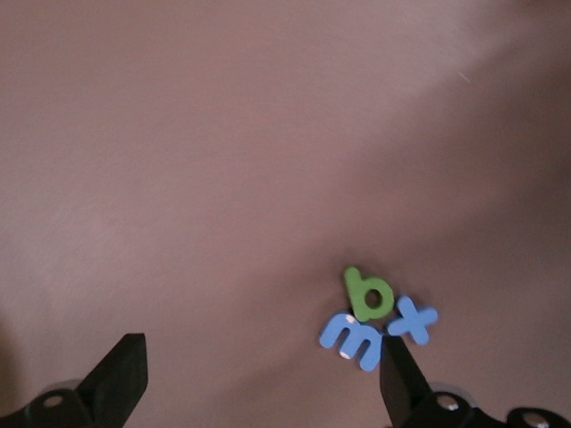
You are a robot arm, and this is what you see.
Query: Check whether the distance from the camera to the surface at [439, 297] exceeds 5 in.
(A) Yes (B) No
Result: A
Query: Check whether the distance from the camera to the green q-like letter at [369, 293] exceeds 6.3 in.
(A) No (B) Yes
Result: B
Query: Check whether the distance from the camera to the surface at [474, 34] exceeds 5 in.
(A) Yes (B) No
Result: A
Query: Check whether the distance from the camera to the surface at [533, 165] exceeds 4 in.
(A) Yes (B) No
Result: A
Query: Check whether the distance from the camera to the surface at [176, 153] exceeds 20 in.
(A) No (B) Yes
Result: A
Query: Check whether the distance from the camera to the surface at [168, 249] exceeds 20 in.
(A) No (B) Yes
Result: A
